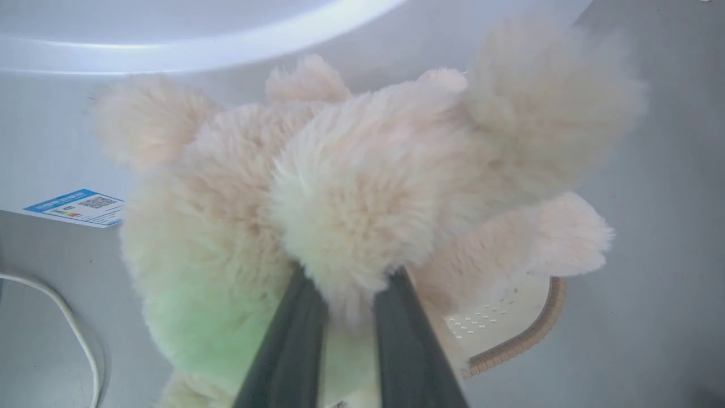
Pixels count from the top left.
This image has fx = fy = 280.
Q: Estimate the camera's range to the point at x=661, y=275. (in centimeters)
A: 37.8
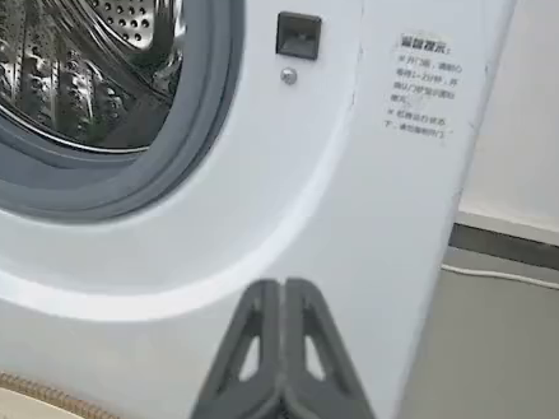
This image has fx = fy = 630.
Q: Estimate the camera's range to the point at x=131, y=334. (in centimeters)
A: 46.9
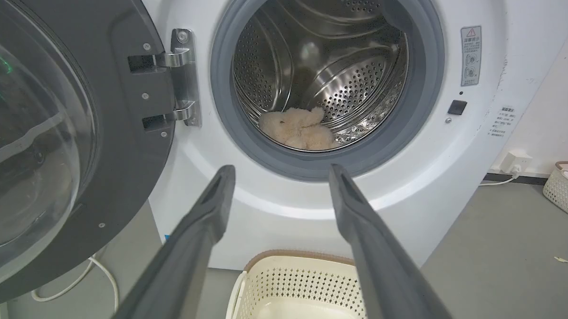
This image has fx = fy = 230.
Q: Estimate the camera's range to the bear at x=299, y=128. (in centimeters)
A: 55.5
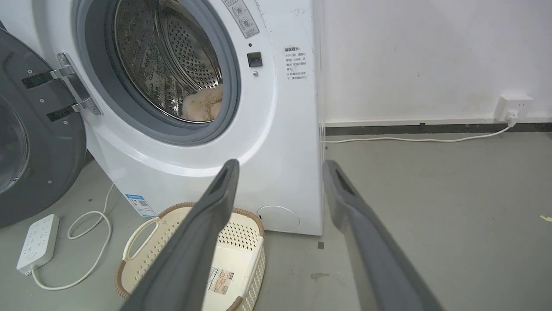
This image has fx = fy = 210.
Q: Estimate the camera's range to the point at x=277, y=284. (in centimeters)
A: 51.0
